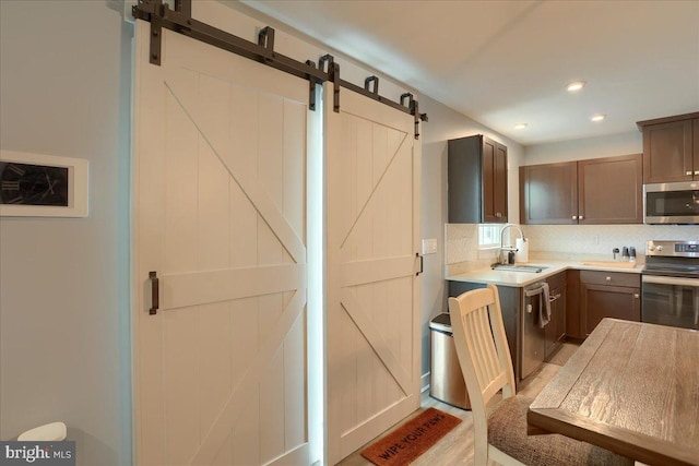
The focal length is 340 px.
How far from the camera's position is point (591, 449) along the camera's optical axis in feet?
4.07

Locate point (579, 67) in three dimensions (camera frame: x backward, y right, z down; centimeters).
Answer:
(-243, 163, -118)

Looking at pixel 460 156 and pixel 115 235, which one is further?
pixel 460 156

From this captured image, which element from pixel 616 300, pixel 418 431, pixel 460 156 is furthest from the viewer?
pixel 616 300

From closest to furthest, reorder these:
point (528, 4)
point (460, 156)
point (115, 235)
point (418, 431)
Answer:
1. point (115, 235)
2. point (528, 4)
3. point (418, 431)
4. point (460, 156)

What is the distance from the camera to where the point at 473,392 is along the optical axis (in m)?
1.41

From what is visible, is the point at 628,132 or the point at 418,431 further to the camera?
the point at 628,132

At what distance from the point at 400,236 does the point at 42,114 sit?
2.01 meters

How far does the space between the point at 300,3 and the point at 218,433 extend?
2141 millimetres

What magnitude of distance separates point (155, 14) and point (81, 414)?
5.20 ft

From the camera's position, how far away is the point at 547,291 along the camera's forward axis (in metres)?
3.23

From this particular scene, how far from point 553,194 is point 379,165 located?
3.17 meters

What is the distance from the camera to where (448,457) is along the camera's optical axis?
2.07 m

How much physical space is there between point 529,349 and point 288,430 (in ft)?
7.32

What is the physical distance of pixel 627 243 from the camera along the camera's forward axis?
13.7 ft

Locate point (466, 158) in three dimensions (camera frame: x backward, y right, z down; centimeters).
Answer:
(-312, 107, -68)

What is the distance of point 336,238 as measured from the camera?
6.66 ft

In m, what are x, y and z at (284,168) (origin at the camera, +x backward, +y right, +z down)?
(-1.87, -0.35, -0.35)

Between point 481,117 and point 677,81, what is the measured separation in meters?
1.48

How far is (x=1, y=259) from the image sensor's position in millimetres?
1169

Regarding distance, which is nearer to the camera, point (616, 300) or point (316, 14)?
point (316, 14)

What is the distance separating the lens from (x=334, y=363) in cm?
201

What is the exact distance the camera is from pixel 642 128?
12.1 ft
